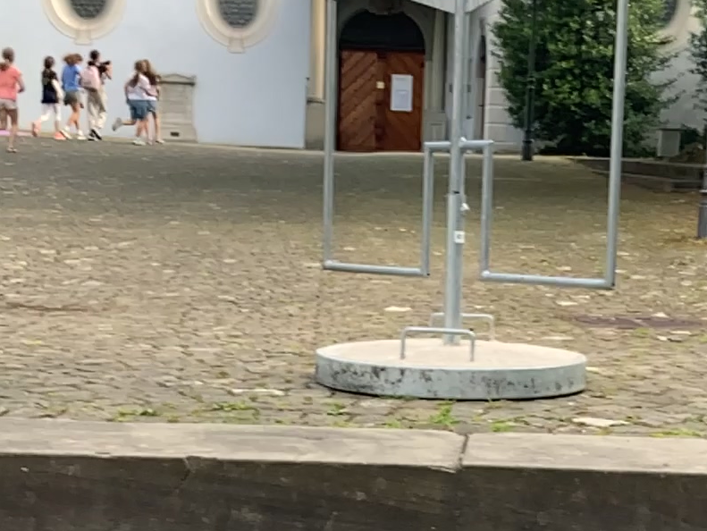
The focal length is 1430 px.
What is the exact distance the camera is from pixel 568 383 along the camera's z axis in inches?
114

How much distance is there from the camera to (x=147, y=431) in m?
2.47

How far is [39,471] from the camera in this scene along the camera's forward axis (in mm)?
2348

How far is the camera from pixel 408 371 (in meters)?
2.95

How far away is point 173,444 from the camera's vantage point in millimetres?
2399
